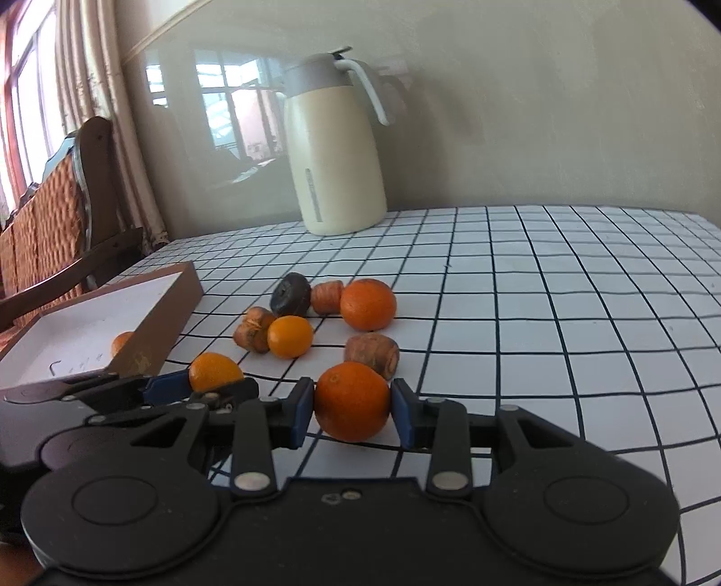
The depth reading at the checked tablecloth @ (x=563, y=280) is 26 cm.
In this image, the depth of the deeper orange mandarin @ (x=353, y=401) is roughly 12 cm.
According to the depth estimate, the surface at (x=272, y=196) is 64 cm from the camera.
